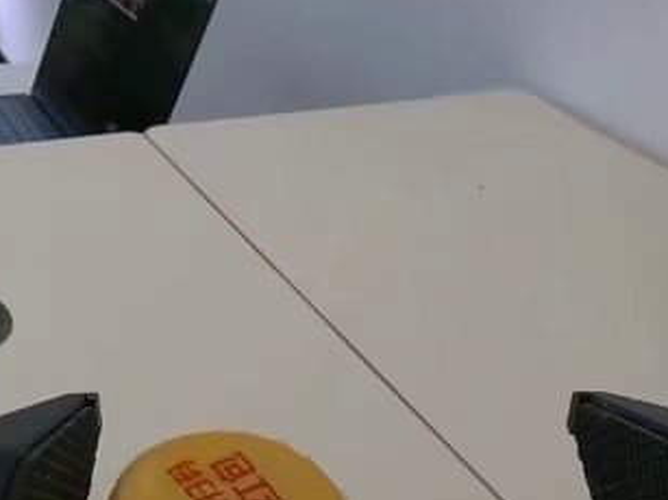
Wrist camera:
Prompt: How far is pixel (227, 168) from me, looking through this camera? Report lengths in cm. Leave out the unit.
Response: 59.1

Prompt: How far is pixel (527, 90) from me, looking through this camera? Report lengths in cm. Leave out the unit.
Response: 79.6

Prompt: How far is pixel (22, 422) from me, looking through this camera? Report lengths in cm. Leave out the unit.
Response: 8.0

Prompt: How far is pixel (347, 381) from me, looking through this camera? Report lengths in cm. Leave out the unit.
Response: 40.7

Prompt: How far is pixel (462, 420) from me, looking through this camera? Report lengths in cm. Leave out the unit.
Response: 39.5

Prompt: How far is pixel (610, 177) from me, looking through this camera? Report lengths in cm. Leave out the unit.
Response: 67.4

